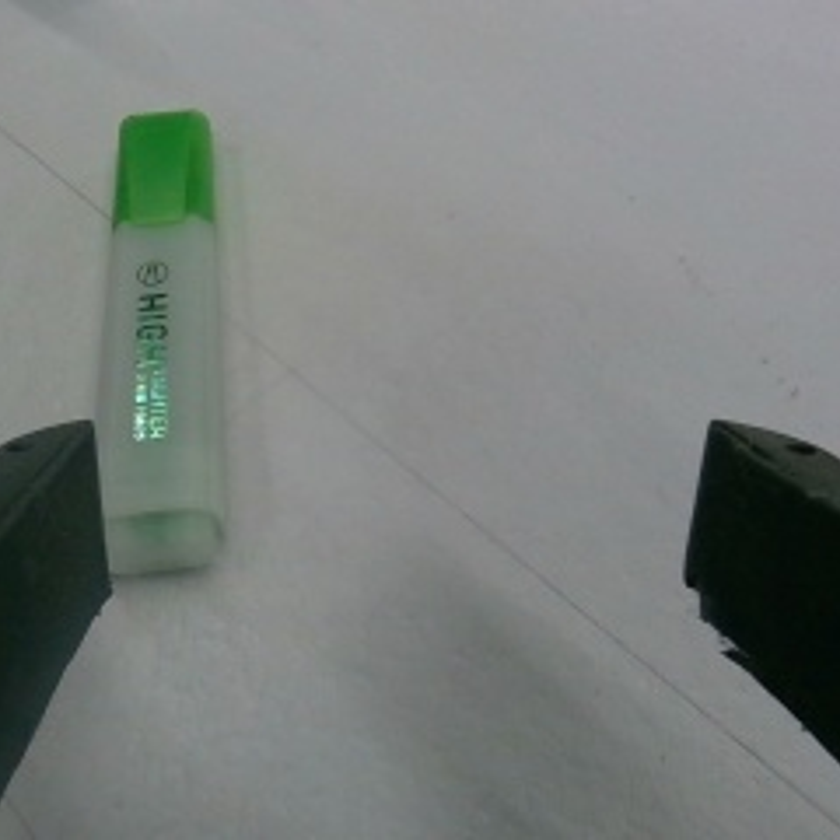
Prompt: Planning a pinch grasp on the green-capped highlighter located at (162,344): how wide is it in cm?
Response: 2.3 centimetres

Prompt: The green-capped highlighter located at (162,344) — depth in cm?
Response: 15.6 centimetres

